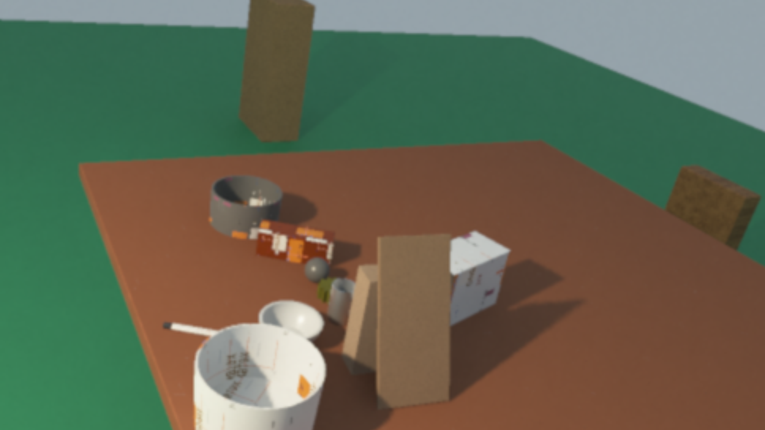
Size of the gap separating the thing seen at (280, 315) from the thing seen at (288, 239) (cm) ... 17.2
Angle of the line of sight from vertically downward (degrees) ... 64
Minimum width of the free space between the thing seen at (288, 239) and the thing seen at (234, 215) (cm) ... 1.7
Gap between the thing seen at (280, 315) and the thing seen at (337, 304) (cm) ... 3.5
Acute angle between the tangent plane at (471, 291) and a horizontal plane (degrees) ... 90
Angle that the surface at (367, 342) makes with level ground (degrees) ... 90
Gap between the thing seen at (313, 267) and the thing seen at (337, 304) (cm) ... 6.7
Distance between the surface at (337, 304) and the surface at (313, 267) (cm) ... 11.0
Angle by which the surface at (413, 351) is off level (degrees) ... 66
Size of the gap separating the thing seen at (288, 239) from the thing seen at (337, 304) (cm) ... 12.9
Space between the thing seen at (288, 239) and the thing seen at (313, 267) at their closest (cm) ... 2.8
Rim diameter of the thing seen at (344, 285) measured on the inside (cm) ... 3.6
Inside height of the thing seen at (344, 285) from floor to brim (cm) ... 6.0
